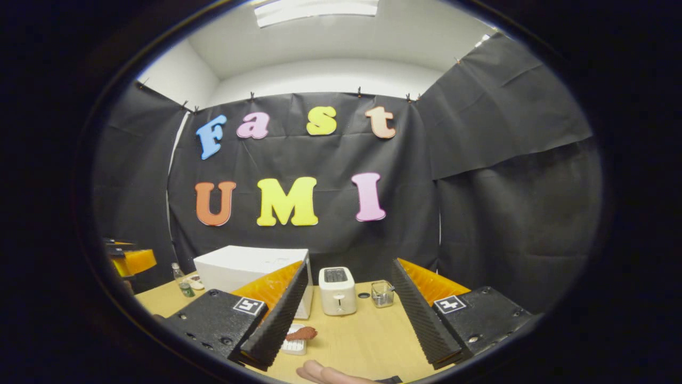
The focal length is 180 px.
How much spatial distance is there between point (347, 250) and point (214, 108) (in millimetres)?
1624

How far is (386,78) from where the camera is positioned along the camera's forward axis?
1228 mm

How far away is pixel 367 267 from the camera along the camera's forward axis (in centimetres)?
90.4

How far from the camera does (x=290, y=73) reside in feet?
3.747

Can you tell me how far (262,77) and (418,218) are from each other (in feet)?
6.285

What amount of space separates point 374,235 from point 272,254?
565 mm

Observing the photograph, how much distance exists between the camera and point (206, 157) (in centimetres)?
88.8

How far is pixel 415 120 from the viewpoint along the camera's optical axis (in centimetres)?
107.0

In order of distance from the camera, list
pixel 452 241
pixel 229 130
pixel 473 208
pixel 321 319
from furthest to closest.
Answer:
pixel 229 130, pixel 452 241, pixel 473 208, pixel 321 319

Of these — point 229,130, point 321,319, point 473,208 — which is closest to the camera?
point 321,319

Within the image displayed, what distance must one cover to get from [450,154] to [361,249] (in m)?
0.803

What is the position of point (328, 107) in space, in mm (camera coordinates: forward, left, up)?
(1064, 100, 716)

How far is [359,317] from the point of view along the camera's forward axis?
0.493 meters

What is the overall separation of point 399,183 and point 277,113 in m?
0.996

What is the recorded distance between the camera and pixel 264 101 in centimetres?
100.5

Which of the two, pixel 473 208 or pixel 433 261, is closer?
pixel 473 208

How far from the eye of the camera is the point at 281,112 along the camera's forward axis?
102.5 centimetres

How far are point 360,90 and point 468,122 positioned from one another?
2.932ft

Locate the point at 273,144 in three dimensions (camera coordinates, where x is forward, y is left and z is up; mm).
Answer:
(992, 444, 379)

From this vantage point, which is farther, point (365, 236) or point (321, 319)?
point (365, 236)

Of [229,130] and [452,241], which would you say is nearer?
[452,241]

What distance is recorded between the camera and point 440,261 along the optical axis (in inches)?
34.31

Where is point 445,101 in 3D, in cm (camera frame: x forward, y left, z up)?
(75.9, -64.0, 67.1)
